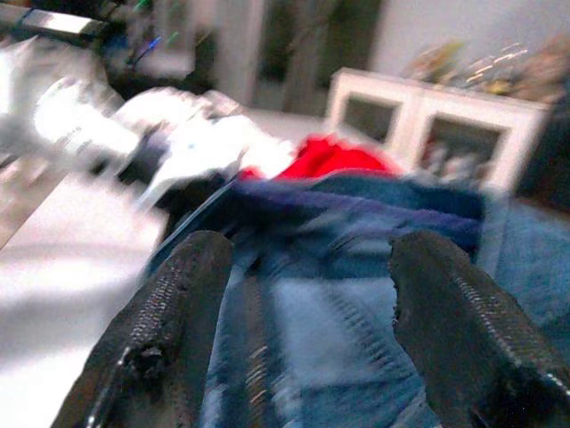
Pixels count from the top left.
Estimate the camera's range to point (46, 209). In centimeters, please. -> ~40.1cm.
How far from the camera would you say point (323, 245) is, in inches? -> ~12.8in.
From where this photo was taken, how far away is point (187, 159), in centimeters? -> ~28.9cm.
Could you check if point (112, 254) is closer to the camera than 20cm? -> No.
